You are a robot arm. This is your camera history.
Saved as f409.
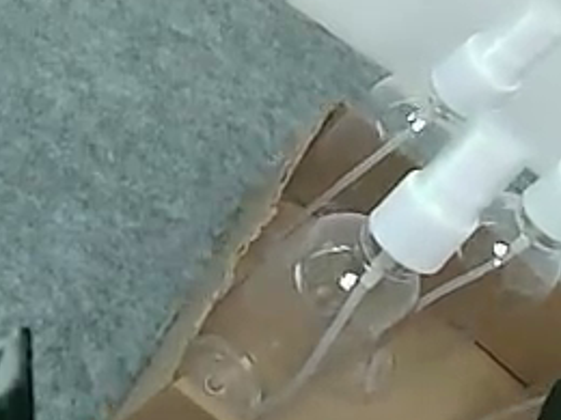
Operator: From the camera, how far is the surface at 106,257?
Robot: 14.3 inches
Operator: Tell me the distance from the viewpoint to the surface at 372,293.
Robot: 11.6 inches
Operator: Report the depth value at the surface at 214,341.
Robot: 14.4 inches
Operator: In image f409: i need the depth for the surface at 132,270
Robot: 14.5 inches
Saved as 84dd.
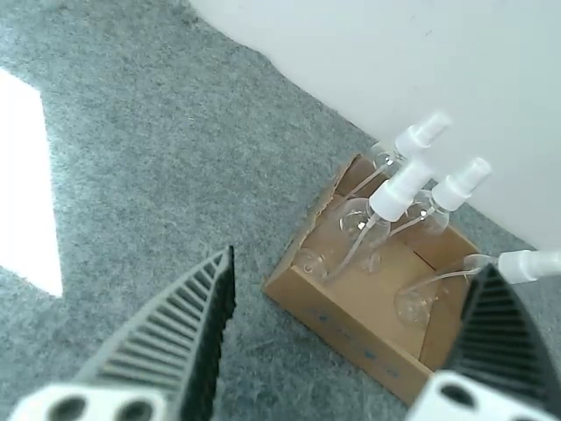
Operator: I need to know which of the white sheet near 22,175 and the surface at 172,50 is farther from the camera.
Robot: The surface at 172,50
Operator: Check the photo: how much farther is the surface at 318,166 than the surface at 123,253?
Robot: 5.7 inches
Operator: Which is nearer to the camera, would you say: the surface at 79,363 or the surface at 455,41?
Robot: The surface at 79,363
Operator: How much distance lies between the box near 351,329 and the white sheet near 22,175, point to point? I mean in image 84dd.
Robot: 10.6 inches
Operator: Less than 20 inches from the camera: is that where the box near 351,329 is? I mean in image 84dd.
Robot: Yes
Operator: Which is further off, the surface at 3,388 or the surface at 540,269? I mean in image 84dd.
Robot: The surface at 540,269
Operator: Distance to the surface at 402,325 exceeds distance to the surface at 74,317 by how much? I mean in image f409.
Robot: 3.4 inches
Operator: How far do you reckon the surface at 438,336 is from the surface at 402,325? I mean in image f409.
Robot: 0.8 inches
